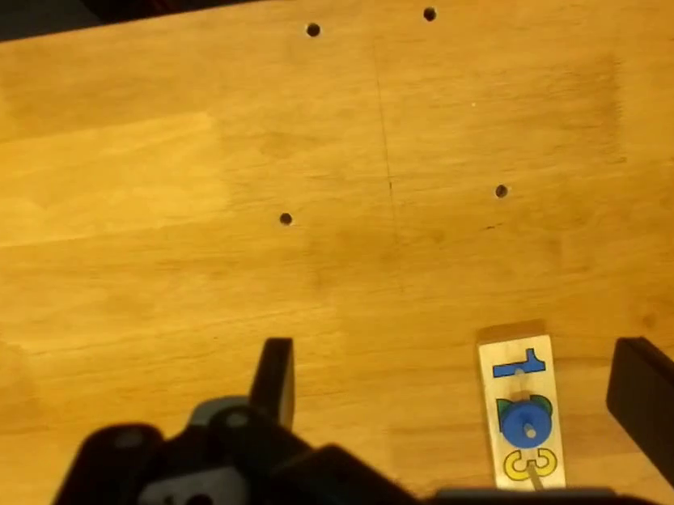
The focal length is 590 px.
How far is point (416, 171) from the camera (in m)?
0.440
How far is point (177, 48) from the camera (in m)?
0.430
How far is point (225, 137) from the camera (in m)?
0.442
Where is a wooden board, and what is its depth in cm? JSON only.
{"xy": [515, 361], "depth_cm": 46.1}
